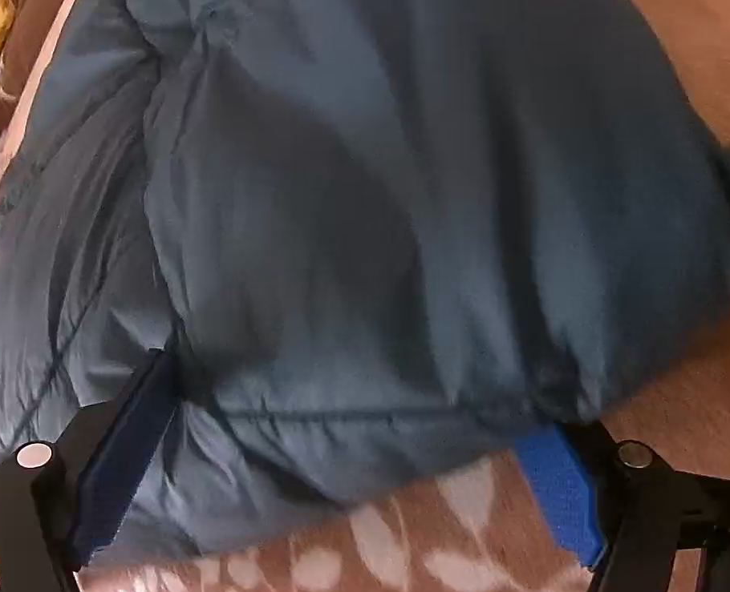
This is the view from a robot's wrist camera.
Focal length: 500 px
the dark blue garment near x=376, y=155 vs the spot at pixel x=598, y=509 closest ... the spot at pixel x=598, y=509
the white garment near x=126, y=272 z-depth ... white garment not found
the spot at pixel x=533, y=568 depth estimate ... 0.109 meters
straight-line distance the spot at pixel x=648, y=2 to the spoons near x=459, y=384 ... not in frame
